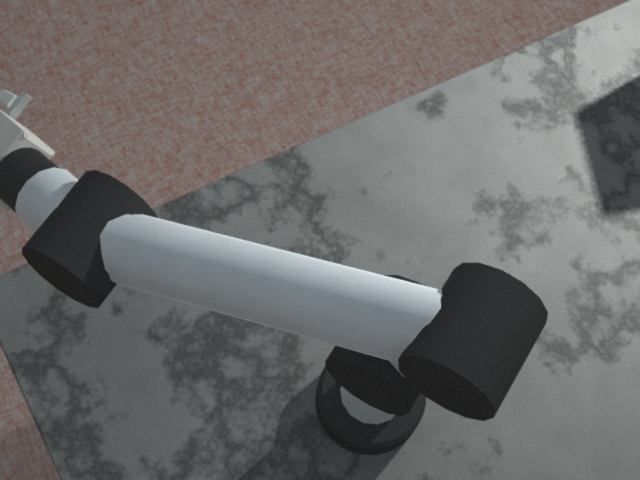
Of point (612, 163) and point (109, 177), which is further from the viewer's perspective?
point (612, 163)

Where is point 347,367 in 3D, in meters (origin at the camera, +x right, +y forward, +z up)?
(0.021, 0.818, -0.099)

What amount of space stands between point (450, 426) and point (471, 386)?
11.77 inches

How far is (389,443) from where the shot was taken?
95.3 centimetres

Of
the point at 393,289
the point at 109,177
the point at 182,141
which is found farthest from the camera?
the point at 182,141

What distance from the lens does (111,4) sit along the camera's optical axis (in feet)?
7.45

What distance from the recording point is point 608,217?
1104 millimetres

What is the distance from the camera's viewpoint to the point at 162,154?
2128 millimetres

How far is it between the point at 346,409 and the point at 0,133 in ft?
1.29

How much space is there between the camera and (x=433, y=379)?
29.07 inches

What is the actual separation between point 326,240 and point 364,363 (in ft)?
0.94

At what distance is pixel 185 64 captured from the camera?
222.1 centimetres

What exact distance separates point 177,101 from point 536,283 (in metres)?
1.27

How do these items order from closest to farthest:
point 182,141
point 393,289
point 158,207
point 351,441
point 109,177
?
point 393,289 → point 109,177 → point 351,441 → point 158,207 → point 182,141

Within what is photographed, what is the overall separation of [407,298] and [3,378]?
1.34 m

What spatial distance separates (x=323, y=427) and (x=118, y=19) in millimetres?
1494

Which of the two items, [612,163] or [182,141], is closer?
[612,163]

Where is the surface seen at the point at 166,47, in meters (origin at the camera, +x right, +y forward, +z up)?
(-0.325, 2.235, 0.408)

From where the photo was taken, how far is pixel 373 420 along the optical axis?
947 millimetres

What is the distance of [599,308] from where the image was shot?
1.06 m

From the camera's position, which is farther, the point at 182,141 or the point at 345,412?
the point at 182,141

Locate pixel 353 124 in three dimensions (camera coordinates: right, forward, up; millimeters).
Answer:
(36, 1128, 123)

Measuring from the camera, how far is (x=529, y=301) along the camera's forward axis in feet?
2.42
